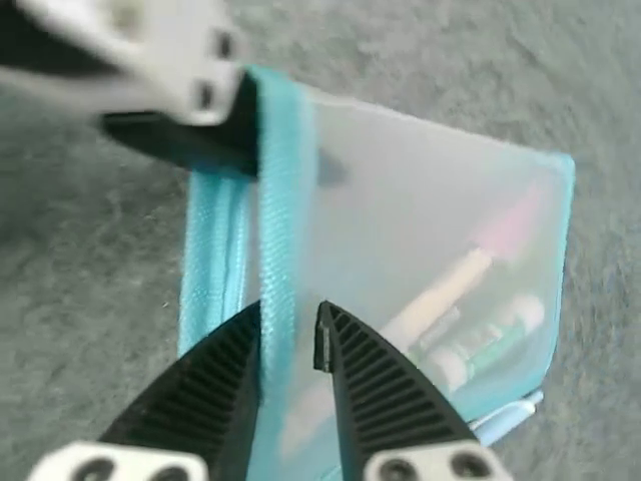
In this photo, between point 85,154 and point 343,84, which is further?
point 343,84

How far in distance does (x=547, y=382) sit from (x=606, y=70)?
0.204 metres

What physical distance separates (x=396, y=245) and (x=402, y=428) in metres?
0.119

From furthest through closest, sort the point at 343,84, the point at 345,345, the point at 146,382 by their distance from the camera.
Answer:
the point at 343,84, the point at 146,382, the point at 345,345

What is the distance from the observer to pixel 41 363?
178 millimetres

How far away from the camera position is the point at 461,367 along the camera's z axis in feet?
0.711

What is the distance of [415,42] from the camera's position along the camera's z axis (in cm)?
24.6

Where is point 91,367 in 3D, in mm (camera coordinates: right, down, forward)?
(-96, 51, 183)

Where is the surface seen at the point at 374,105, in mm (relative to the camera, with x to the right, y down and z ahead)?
(23, -69, 232)

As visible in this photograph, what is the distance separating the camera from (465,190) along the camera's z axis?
0.218 m

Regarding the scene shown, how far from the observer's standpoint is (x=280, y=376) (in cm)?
12.4

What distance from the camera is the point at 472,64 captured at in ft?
0.842

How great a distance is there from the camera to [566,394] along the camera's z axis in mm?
256

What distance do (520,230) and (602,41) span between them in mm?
163

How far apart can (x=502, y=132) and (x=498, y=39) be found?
0.183 ft

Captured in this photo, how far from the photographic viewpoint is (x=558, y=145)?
27.4cm

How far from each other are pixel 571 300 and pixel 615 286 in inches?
1.47

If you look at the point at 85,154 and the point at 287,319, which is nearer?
the point at 287,319

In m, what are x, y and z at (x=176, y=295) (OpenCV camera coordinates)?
(-0.066, 0.023, 0.196)

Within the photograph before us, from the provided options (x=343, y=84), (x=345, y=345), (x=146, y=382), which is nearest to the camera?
(x=345, y=345)

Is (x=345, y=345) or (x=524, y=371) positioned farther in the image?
(x=524, y=371)

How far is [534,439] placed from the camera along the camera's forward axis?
0.809ft
